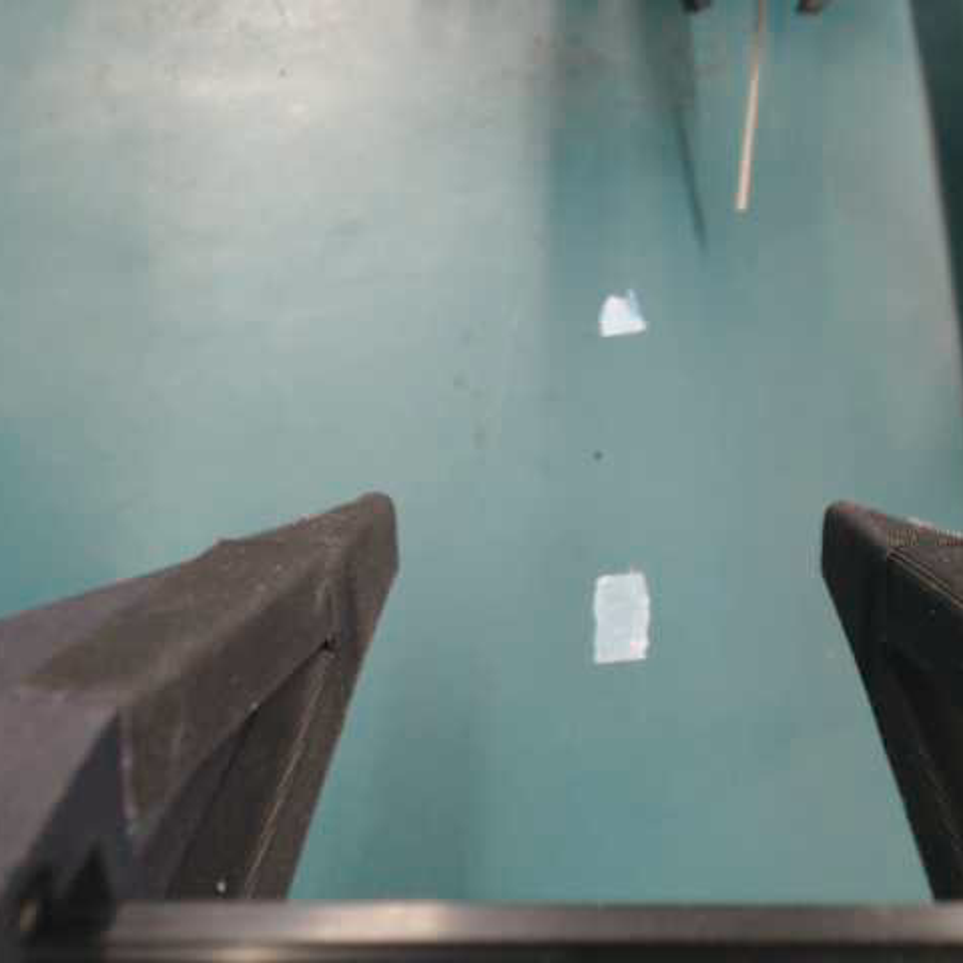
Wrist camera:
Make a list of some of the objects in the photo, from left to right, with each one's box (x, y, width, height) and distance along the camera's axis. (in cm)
white tape piece: [594, 570, 56, 94]; 24.2 cm
white tape piece: [600, 289, 48, 48]; 27.9 cm

